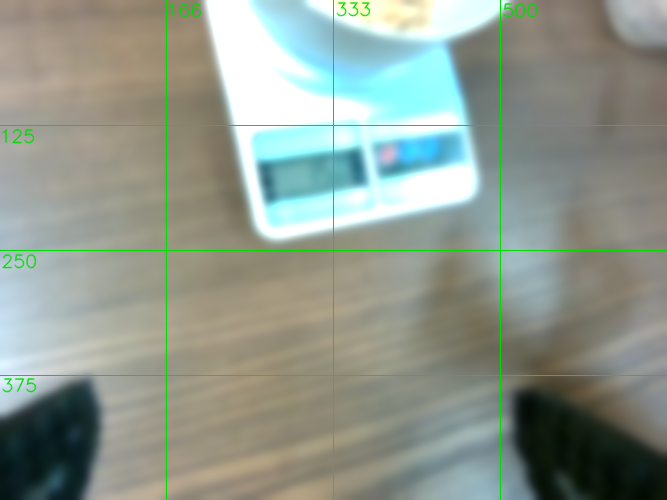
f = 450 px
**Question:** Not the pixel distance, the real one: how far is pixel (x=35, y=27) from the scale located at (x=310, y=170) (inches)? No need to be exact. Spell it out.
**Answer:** Seven inches.

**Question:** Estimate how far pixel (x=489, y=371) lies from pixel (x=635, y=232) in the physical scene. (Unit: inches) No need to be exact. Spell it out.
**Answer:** Seven inches.

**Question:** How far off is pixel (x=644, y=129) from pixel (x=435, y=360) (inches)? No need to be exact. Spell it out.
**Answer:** Eleven inches.

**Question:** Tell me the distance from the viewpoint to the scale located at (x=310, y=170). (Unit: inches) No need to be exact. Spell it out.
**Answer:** Ten inches.

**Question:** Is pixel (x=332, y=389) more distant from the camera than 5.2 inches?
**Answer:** Yes.

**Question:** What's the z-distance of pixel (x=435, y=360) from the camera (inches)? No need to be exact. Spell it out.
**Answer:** Eleven inches.

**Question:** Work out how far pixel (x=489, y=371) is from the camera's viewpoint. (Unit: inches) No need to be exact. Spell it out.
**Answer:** Twelve inches.

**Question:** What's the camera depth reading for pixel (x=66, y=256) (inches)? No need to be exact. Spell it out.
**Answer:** Nine inches.

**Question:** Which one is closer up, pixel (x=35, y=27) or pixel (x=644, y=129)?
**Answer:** Pixel (x=35, y=27).

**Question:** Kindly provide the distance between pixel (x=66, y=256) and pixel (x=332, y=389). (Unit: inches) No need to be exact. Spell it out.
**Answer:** Seven inches.

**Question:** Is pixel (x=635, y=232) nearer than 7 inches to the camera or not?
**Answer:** No.

